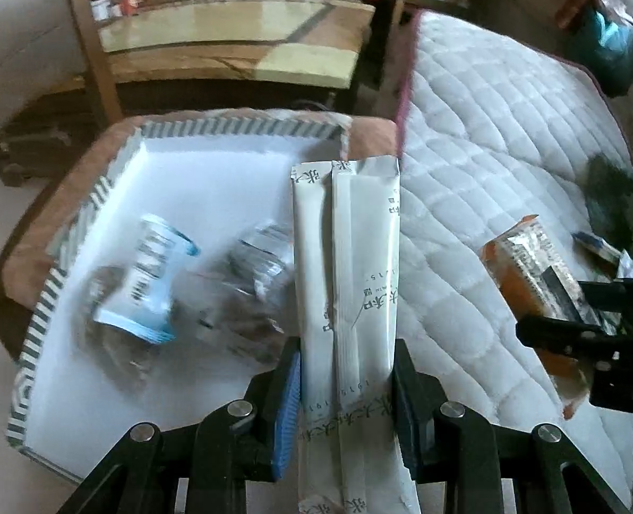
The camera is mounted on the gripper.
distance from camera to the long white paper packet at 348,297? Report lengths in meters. 0.106 m
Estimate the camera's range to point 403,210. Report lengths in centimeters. 33.7 cm
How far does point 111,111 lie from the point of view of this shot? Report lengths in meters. 0.368 m
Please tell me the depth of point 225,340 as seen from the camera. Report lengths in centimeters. 17.8 cm
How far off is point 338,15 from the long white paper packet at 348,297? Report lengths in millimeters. 1024 mm
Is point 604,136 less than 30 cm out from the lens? No
